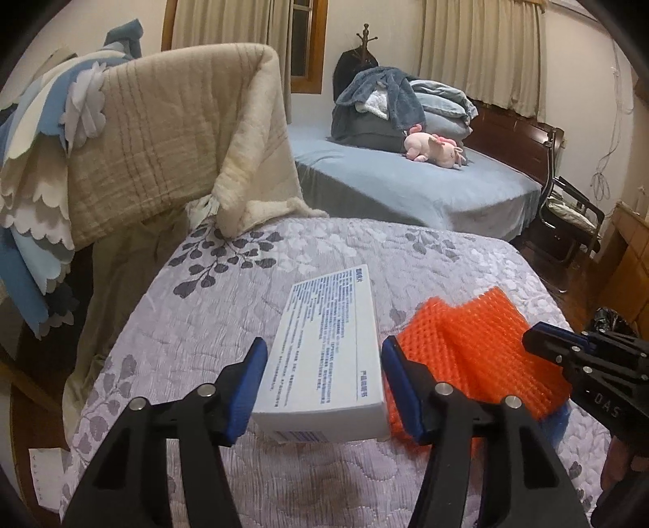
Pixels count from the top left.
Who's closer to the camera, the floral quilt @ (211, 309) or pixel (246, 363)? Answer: The closer one is pixel (246, 363).
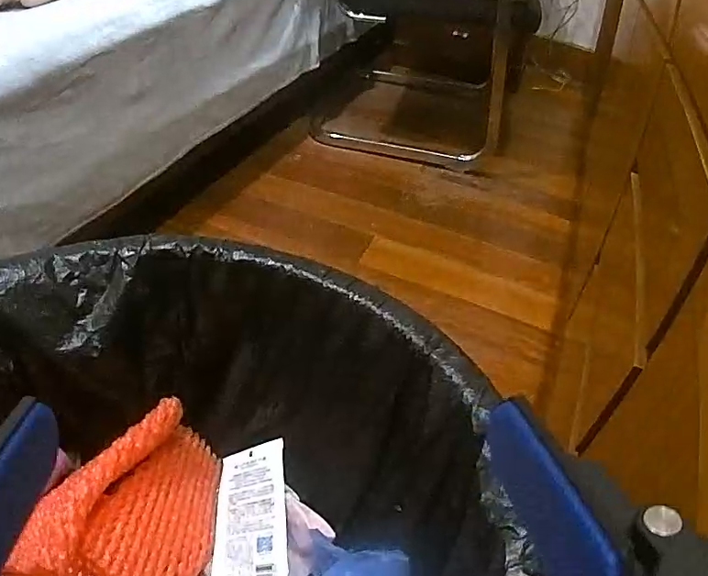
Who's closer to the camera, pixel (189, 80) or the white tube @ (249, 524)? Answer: The closer one is the white tube @ (249, 524).
